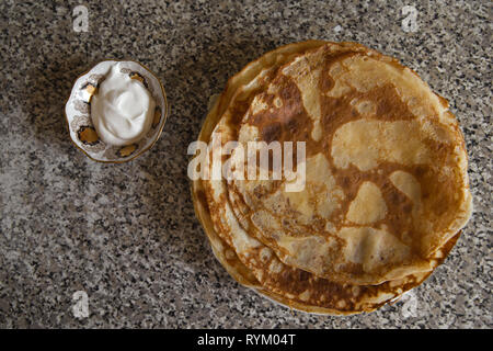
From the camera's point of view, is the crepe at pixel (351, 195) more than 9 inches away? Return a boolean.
true
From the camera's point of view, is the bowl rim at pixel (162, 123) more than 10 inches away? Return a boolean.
true
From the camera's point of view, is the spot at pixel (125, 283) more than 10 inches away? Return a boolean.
true
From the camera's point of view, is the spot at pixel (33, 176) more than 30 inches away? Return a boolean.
false
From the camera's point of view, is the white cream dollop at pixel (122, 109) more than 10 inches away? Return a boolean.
true
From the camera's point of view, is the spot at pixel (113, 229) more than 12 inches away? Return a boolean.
true
